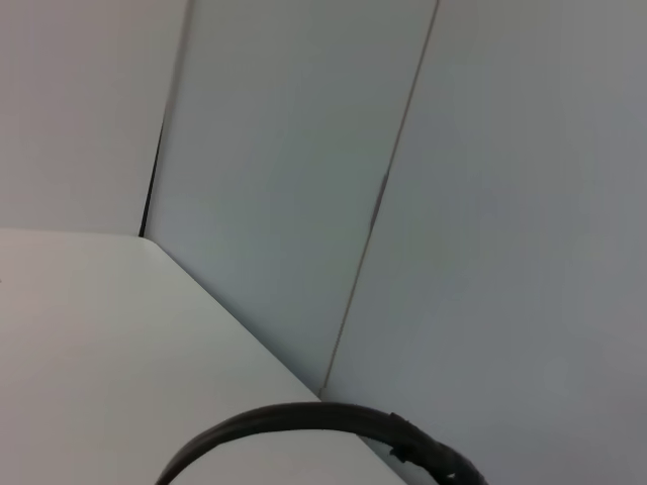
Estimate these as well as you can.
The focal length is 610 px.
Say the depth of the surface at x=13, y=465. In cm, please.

Maybe 36.2 cm.

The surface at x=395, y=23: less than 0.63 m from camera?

Yep

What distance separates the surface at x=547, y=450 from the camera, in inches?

15.6 in, roughly.

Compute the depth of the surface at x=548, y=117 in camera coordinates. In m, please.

It's about 0.401 m away.

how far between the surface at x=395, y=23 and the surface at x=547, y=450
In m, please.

I'd say 0.338 m.

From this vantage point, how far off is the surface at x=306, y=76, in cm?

Roughly 57.5 cm from the viewpoint.

